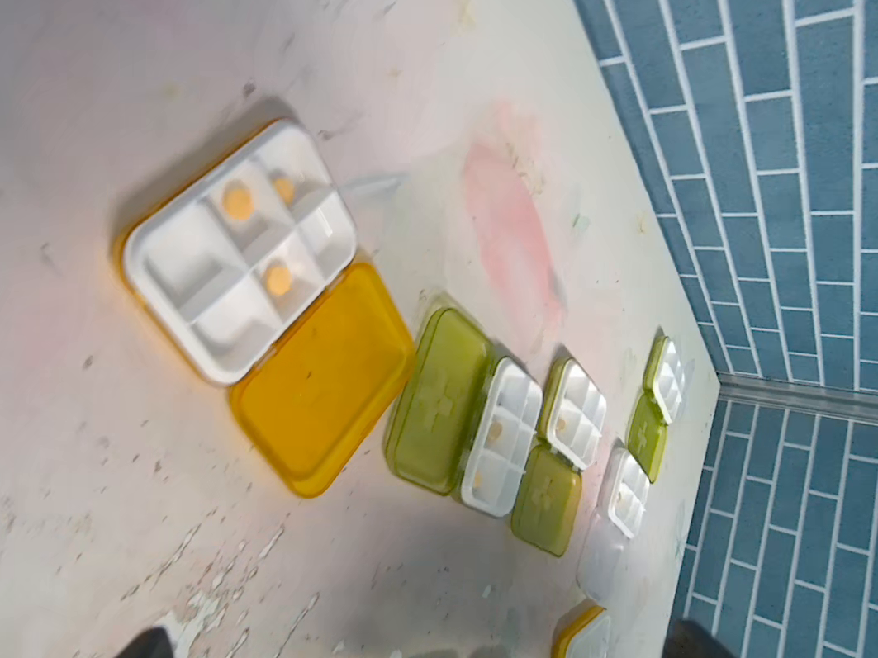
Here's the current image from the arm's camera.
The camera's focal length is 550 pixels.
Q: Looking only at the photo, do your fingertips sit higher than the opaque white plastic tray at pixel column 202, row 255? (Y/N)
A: N.
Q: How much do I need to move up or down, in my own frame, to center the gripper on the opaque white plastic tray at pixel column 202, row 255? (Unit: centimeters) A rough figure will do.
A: Roughly 1 centimetre up.
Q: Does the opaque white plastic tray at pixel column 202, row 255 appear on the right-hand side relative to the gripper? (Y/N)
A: N
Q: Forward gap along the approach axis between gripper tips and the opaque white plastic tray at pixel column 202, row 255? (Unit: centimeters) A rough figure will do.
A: That'd be 14 centimetres.
